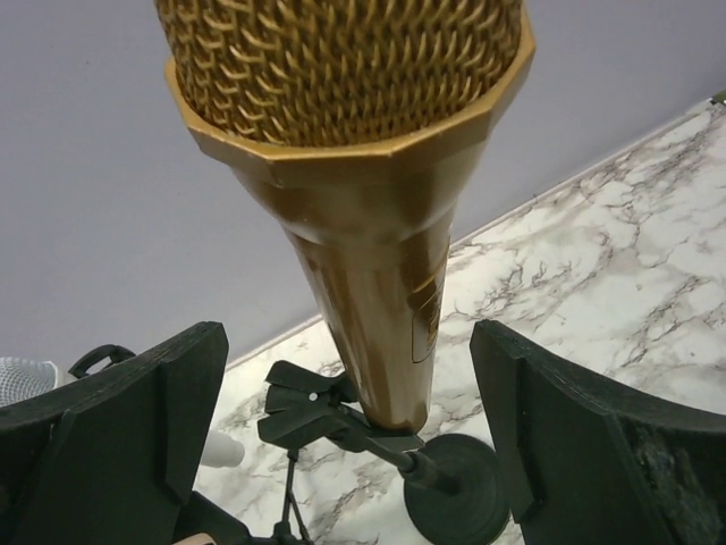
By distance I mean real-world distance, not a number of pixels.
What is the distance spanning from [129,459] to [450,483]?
1.357 ft

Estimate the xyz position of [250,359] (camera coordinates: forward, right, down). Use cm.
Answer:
(65.6, -17.1, 12.4)

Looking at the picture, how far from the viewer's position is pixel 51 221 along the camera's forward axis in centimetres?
42.3

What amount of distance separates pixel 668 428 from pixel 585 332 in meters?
0.47

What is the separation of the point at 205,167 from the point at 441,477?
1.265ft

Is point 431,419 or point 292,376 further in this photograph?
point 431,419

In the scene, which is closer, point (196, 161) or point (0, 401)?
point (0, 401)

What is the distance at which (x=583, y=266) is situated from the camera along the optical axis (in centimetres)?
51.8

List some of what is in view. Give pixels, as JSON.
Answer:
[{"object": "gold microphone", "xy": [363, 227]}]

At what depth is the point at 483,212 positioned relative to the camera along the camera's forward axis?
597 mm

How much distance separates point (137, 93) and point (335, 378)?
0.993ft

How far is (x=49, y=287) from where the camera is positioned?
18.80 inches

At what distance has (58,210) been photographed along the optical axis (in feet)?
1.36

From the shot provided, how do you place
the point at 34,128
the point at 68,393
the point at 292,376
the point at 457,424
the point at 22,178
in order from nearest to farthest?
1. the point at 68,393
2. the point at 292,376
3. the point at 34,128
4. the point at 22,178
5. the point at 457,424

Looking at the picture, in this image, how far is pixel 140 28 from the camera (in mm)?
329

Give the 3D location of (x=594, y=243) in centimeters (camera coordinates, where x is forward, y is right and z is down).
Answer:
(52.6, 27.2, -3.7)

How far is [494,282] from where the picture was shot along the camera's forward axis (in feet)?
1.83

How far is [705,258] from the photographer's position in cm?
46.7
